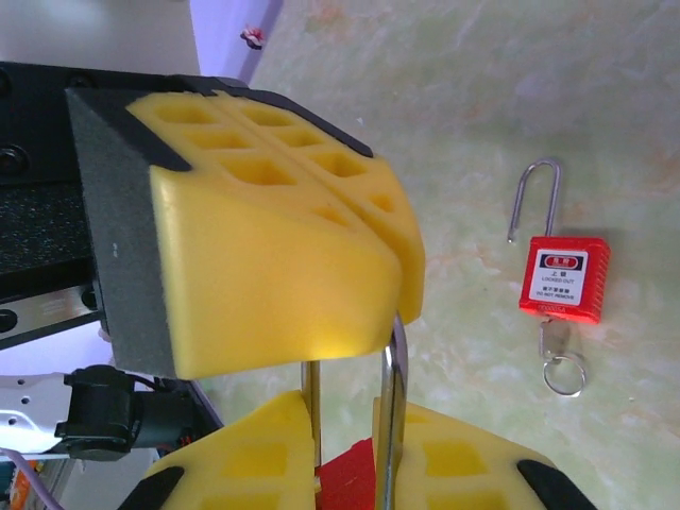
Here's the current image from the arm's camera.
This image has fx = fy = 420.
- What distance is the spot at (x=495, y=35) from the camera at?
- The depth is 33.4cm.
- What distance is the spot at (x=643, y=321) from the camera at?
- The depth is 21.4cm.
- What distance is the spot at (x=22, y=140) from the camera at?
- The depth is 8.5cm.
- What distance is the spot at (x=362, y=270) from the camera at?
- The depth is 6.0cm.
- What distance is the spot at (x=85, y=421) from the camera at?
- The depth is 39.7cm.
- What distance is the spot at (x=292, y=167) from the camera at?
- The depth is 7.1cm.
